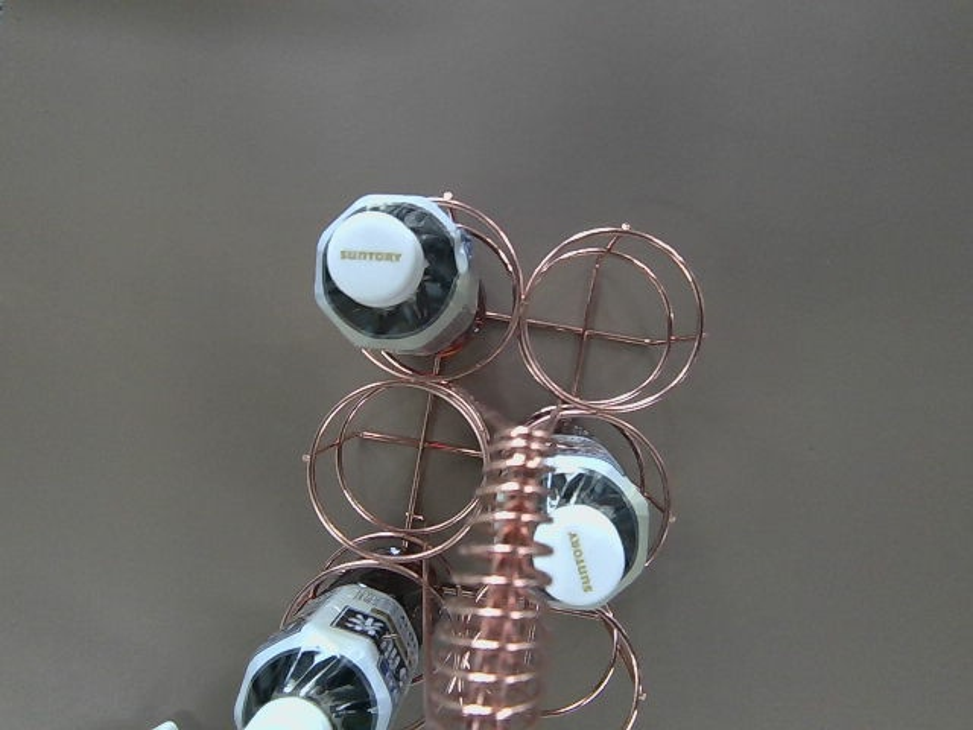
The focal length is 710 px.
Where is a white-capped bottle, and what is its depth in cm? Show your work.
Pixel: (397, 282)
Opposite edges: (315, 274), (475, 274)
Size in pixels = 475 − 315 = 160 px
Real size ≈ 7.1 cm
Depth = focal length × real size ÷ size in pixels = 710 × 7.1 ÷ 160 = 31.5 cm
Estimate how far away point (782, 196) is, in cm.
44.7
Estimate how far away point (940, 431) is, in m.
0.441
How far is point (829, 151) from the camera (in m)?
0.443
